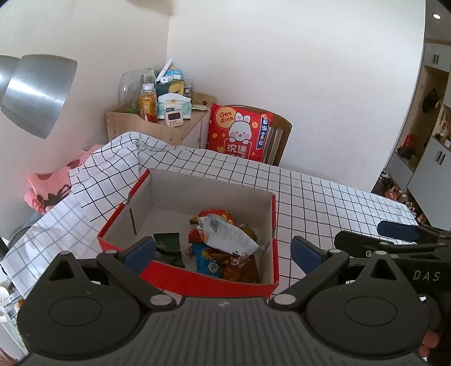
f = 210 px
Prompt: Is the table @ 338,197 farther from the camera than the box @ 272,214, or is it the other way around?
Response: The table is deeper.

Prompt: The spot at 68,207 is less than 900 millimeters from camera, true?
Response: yes

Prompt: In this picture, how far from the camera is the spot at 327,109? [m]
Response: The depth is 1.130 meters.

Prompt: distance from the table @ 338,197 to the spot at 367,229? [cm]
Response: Somewhere around 15.4 centimeters.

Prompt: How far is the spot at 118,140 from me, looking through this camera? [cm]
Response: The depth is 63.3 centimeters.

